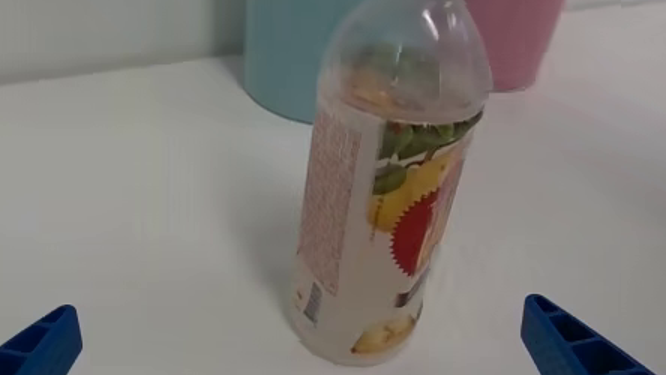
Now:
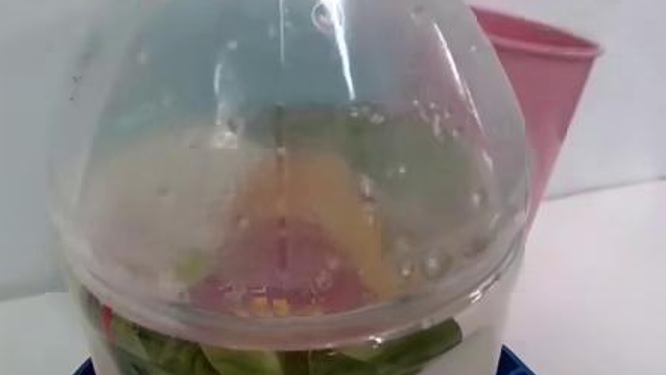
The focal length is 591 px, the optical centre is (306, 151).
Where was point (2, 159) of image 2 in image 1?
out of view
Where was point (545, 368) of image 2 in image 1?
[575, 104]
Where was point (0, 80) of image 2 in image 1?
out of view
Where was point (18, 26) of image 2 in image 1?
out of view
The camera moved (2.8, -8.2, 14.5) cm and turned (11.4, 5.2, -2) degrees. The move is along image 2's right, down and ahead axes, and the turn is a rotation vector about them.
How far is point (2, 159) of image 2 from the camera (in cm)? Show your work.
Same point in image 1: out of view, so can't triangulate
Estimated depth: about 35.9 cm
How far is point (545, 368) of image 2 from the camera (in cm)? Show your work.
Same point in image 1: (575, 104)
Lens distortion: small
Without the rotation = (575, 104) rotated by (-11.4, -5.2, 2) degrees = (513, 230)
Disparity in y = 230 - 368 = -138 px
Pixels from centre = 230 - 151 = 79 px
Depth = (focal length * move down - pixels from centre * move ahead) / disparity = (591 * (-8.2) - 79 * 14.5) / (-138) = (-4846.2 - 1145.5) / (-138) = -5991.7 / (-138) = 43.4 cm
